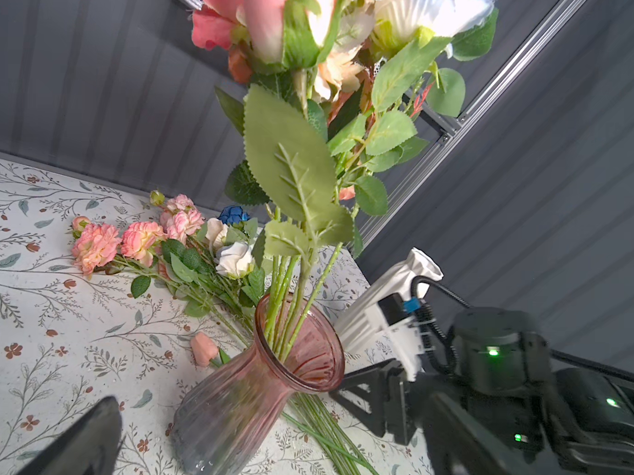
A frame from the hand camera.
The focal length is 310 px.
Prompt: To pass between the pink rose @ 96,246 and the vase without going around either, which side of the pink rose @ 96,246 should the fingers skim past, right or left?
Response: right

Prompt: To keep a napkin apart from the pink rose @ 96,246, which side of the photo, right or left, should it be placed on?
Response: right

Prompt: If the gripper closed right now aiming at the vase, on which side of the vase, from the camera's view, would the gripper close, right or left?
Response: right

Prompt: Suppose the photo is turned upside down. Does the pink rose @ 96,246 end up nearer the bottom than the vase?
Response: yes

